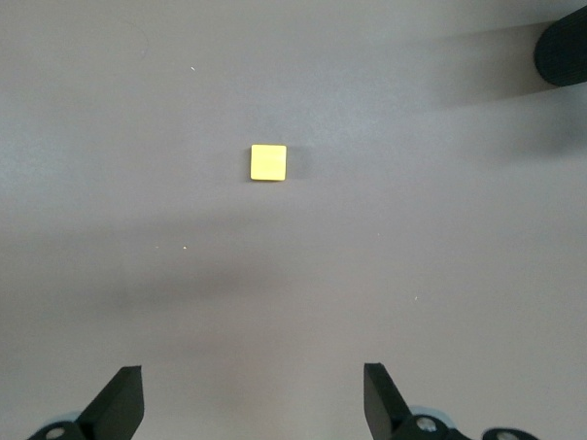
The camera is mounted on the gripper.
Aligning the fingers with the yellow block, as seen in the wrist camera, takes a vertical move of 125 millimetres up.
